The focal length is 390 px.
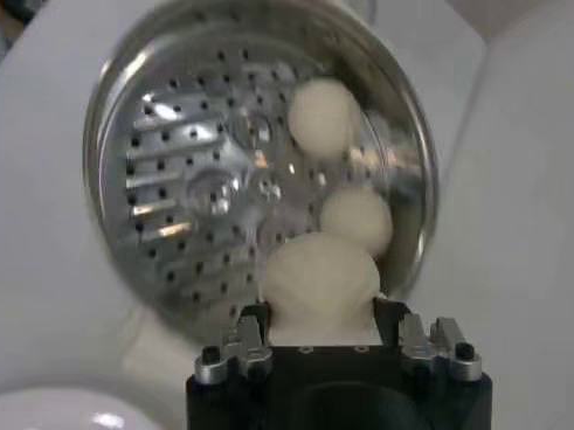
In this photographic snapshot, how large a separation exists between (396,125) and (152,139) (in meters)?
0.227

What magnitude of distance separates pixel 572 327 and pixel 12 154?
617 mm

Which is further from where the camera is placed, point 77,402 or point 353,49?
point 77,402

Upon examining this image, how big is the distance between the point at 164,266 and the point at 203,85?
0.540ft

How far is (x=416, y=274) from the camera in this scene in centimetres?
33.9

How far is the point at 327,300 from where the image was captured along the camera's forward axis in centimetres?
22.2

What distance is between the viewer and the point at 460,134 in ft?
2.209

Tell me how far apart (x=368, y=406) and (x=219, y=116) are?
11.46 inches

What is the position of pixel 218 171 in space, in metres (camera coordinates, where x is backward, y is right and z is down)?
(-0.350, -0.061, -0.039)

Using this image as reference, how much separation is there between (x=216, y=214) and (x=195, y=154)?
0.055 meters

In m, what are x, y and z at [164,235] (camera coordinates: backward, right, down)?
(-0.326, -0.102, 0.017)

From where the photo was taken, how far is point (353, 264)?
9.06 inches

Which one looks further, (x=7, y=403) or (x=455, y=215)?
(x=455, y=215)

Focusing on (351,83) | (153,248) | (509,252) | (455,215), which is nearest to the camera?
(153,248)

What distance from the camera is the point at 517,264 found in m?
0.469

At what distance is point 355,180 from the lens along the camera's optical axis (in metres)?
0.397

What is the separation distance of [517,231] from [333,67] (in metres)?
0.327

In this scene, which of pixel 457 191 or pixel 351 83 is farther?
pixel 457 191

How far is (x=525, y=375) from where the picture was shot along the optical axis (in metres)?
0.396

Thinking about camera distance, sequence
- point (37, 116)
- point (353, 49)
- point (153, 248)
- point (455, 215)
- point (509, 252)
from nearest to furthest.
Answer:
point (153, 248) → point (353, 49) → point (37, 116) → point (509, 252) → point (455, 215)

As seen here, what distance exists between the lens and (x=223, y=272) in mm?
344

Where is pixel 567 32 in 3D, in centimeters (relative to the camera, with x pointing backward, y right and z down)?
(-58.2, 44.1, -28.8)

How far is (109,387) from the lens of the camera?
16.89 inches
